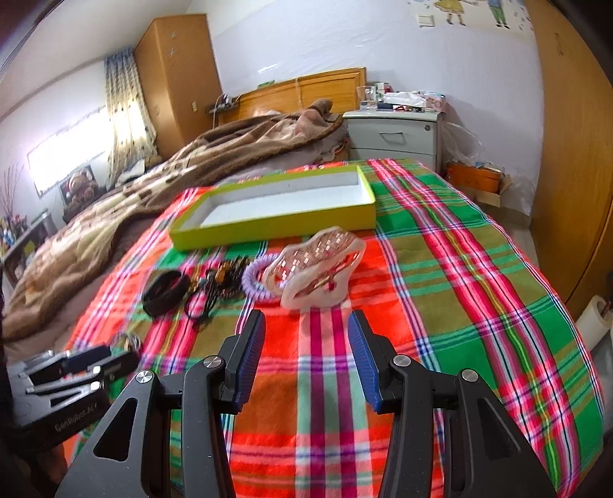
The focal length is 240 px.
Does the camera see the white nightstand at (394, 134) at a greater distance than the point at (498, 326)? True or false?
True.
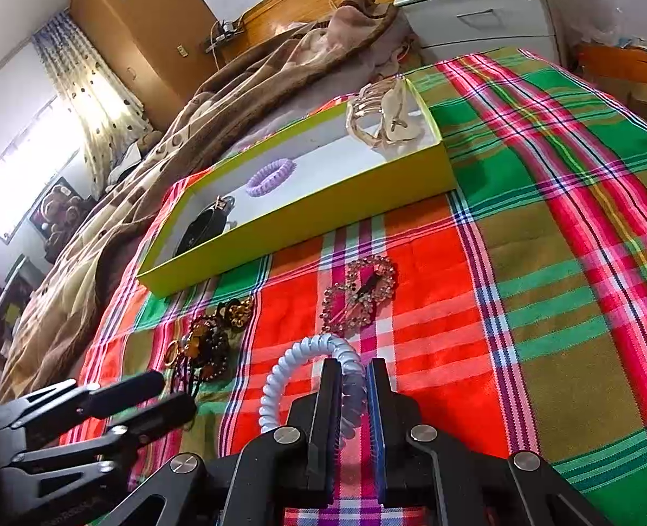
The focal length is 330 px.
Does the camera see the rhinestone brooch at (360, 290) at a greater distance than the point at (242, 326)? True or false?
False.
